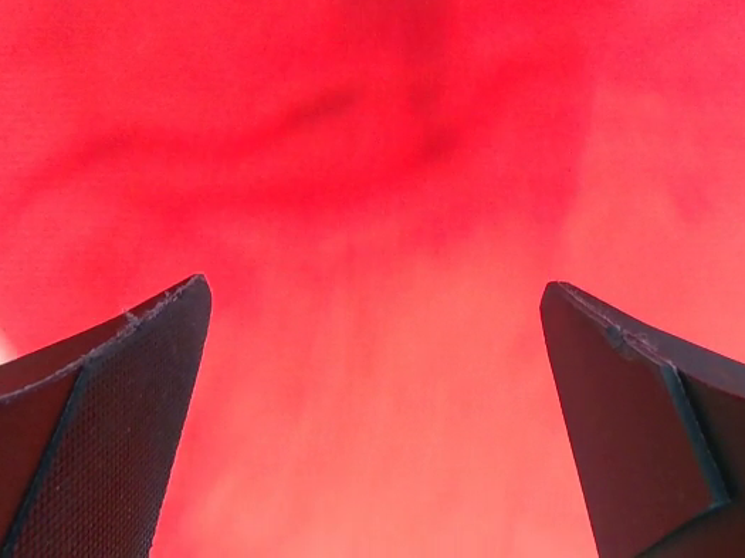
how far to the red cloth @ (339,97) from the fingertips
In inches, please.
roughly 2.4 inches
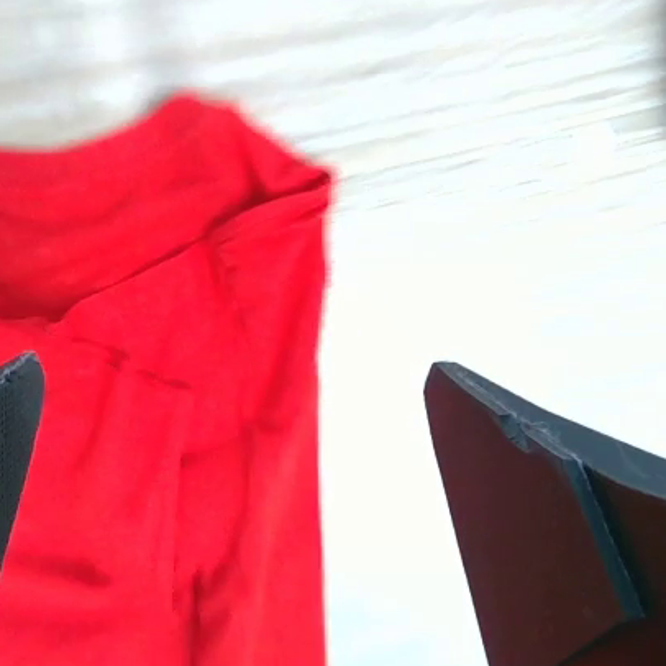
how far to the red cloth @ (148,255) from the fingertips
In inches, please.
roughly 7.3 inches
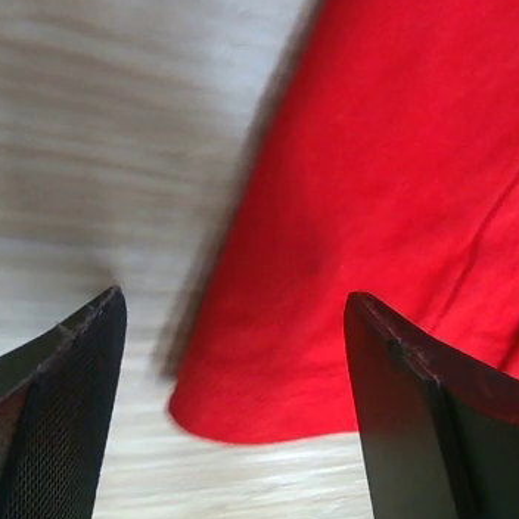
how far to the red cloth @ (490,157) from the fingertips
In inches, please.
roughly 3.3 inches
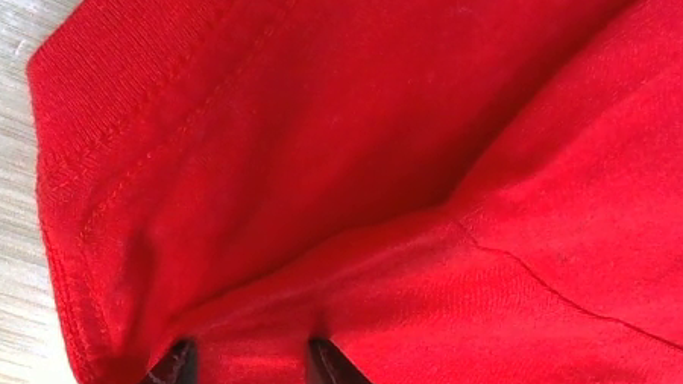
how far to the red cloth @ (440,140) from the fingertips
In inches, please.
roughly 2.7 inches
